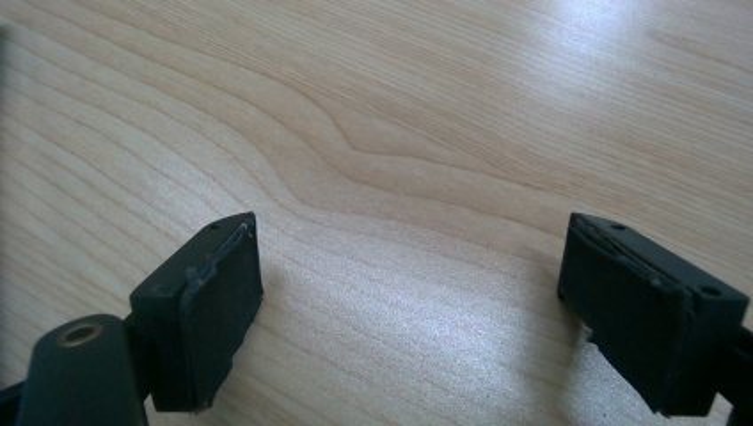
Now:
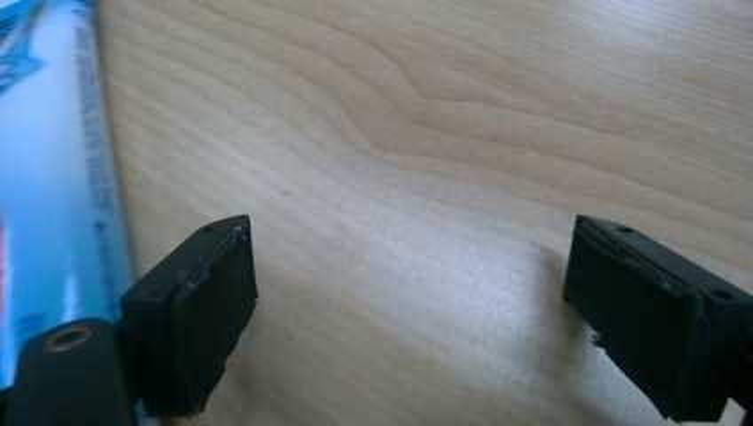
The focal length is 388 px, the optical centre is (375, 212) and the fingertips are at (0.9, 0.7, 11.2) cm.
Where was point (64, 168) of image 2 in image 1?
out of view
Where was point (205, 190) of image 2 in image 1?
[101, 250]
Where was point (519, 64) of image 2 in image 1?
[453, 119]
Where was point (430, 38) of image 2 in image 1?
[365, 89]
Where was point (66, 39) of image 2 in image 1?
out of view
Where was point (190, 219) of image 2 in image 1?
[79, 284]
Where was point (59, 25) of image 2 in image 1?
out of view
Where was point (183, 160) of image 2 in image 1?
[80, 215]
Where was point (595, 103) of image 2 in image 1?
[529, 160]
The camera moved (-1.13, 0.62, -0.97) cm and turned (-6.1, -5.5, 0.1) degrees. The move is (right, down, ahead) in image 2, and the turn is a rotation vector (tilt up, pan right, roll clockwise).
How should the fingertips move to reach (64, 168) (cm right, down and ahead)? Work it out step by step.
In image 1: out of view, so can't triangulate
Depth by eye ~ 10.5 cm
Right of the camera = (x - centre x) * depth / focal length = (64 - 375) * 10.5 / 388 = -8.4 cm
Down from the camera = (y - centre y) * depth / focal length = (168 - 212) * 10.5 / 388 = -1.2 cm
From the fingertips = (right, down, depth) - fingertips = (-8.4, -1.2, 10.5) - (0.9, 0.7, 11.2) = (-9.3, -1.9, -0.7) cm
Would closing now pinch that exact spot? no
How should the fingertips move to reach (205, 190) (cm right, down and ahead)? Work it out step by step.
In image 1: (101, 250)
Lens distortion: small
Corrected for the turn = (101, 250) rotated by (6.1, 5.5, -0.1) degrees = (155, 208)
Shift in x = 155 - 205 = -50 px
Pixels from centre = 155 - 375 = -220 px
Depth = (focal length * move right - pixels from centre * move ahead) / shift = (388 * (-1.13) - (-220) * (-0.97)) / (-50) = (-438.44 - 213.4) / (-50) = -651.84 / (-50) = 13.0 cm
Right of the camera = (x - centre x) * depth / focal length = (205 - 375) * 13.0 / 388 = -5.7 cm
Down from the camera = (y - centre y) * depth / focal length = (190 - 212) * 13.0 / 388 = -0.7 cm
From the fingertips = (right, down, depth) - fingertips = (-5.7, -0.7, 13.0) - (0.9, 0.7, 11.2) = (-6.6, -1.4, 1.8) cm
Would closing now pinch that exact spot? no
